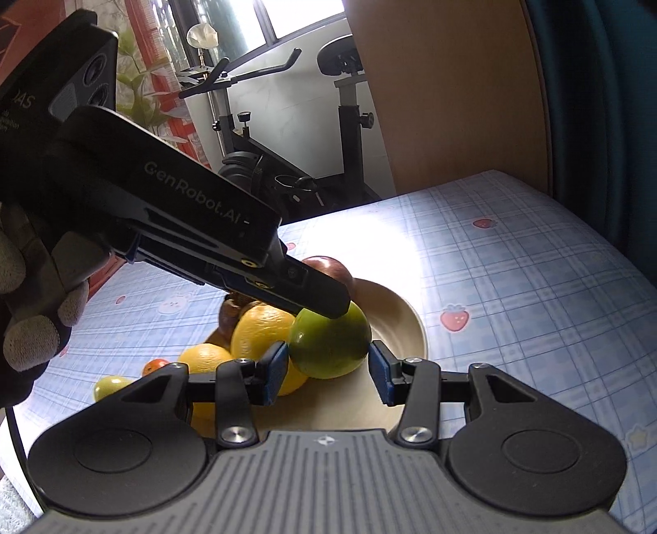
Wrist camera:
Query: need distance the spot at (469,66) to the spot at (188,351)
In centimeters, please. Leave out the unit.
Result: 53.5
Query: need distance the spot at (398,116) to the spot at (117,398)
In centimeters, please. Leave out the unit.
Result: 56.0
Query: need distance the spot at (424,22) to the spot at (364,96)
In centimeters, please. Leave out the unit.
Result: 51.3
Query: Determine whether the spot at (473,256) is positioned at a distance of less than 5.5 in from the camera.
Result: No.
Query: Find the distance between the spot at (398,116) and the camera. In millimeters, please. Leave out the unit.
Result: 491
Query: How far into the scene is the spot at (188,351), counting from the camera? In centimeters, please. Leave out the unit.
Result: 20.3
